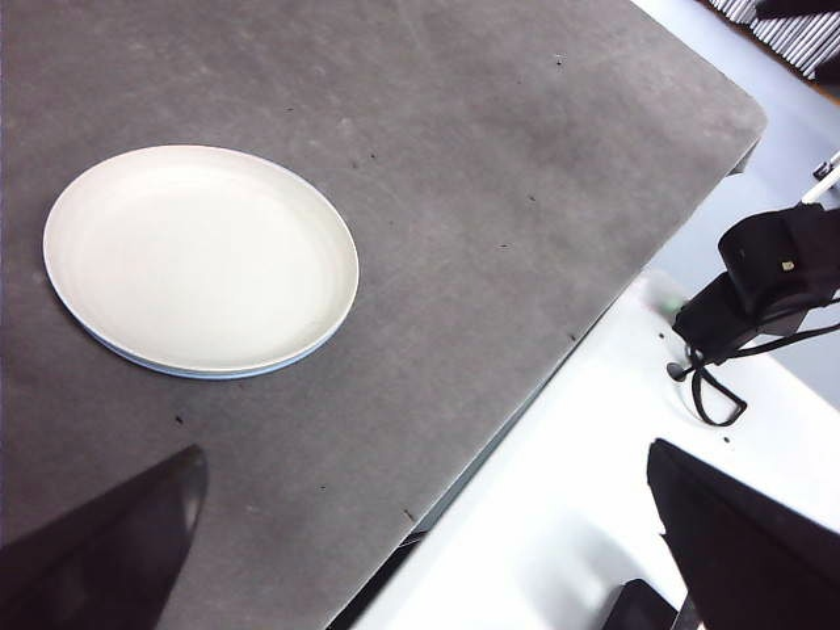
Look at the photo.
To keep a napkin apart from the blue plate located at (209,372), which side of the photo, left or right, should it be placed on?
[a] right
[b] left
a

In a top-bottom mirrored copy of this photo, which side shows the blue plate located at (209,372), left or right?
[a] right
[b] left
b

